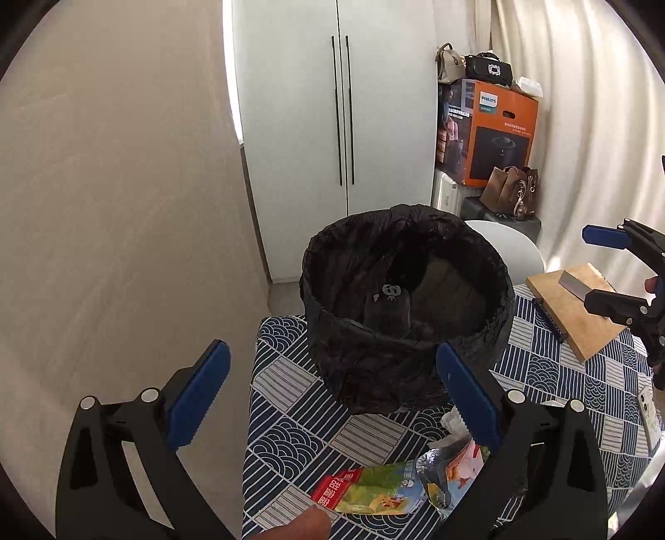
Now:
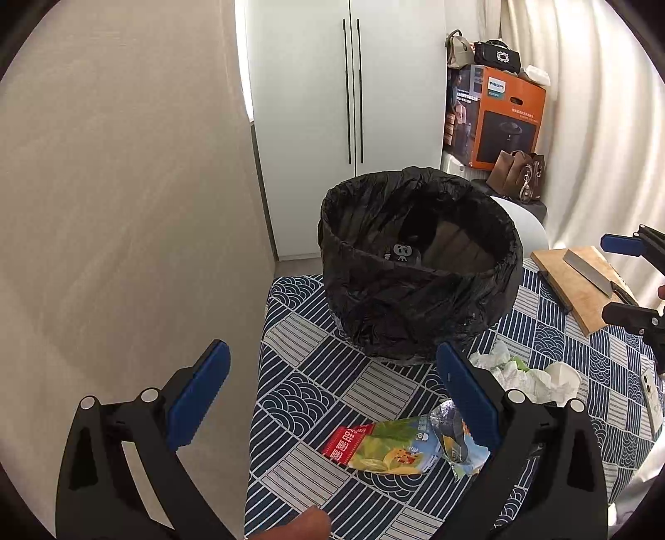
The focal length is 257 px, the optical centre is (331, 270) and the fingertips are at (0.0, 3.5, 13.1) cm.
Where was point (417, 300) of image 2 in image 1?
[398, 370]
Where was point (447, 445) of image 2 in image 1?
[432, 491]
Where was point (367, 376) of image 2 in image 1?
[355, 421]
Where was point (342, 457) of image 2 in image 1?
[329, 503]
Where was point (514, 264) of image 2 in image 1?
[505, 320]
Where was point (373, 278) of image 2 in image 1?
[354, 348]
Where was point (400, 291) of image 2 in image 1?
[381, 361]
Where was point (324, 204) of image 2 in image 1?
[306, 256]
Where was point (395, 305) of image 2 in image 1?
[377, 372]
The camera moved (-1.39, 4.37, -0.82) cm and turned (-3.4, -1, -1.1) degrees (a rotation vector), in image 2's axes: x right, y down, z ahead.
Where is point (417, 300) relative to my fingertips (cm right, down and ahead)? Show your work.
Same point in image 1: (398, 370)
Lens distortion: too large to triangulate
Depth ≈ 19.7 cm
Right of the camera ≈ 6.9 cm
Down from the camera ≈ 2.5 cm
Offset = (right, down, depth) - fingertips = (6.9, 2.5, 19.7) - (0.0, 3.5, 13.1) = (6.9, -1.0, 6.6) cm
Between the fingers? no
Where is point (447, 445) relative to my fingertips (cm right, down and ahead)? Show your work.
Same point in image 1: (432, 491)
Lens distortion: too large to triangulate
Depth ≈ 18.8 cm
Right of the camera ≈ 11.4 cm
Down from the camera ≈ 17.1 cm
Offset = (right, down, depth) - fingertips = (11.4, 17.1, 18.8) - (0.0, 3.5, 13.1) = (11.4, 13.6, 5.7) cm
Between the fingers? no
